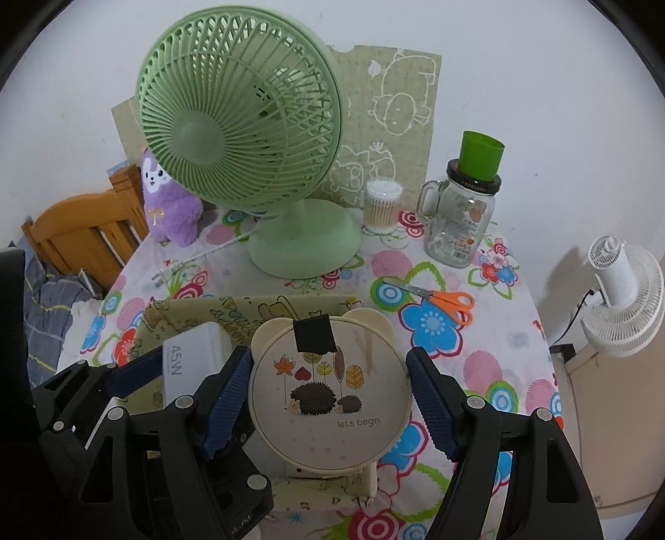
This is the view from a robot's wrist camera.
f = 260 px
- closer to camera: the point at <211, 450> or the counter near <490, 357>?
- That's the point at <211, 450>.
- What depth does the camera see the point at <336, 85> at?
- Approximately 13.7cm.
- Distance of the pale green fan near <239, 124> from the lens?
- Somewhere near 14.8cm.
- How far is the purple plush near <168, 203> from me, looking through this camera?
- It's about 34.5cm away.
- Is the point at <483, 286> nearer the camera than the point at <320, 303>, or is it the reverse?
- The point at <320, 303>.
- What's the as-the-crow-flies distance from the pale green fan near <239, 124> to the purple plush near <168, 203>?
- Around 28.4cm, point to point.
